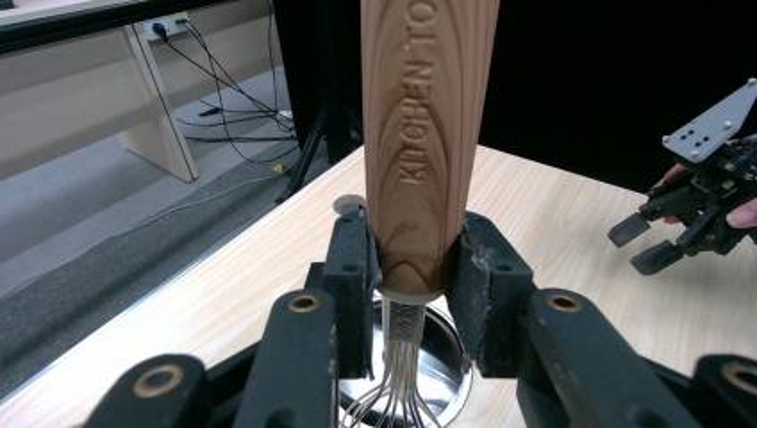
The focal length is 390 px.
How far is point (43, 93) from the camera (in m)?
1.20
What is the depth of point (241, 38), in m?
1.68
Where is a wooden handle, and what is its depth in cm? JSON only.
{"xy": [427, 36], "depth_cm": 7.1}
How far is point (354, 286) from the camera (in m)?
0.08
